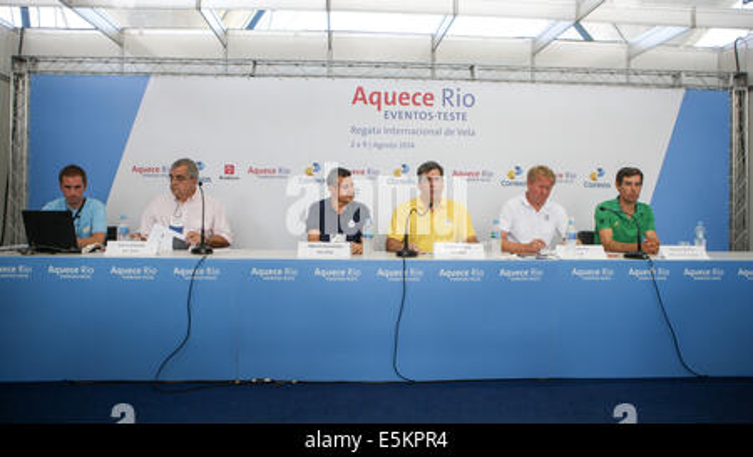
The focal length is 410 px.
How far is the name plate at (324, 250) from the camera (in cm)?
231.1
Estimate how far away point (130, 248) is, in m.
2.283
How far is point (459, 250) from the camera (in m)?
2.361
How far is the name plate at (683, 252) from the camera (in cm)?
243.8
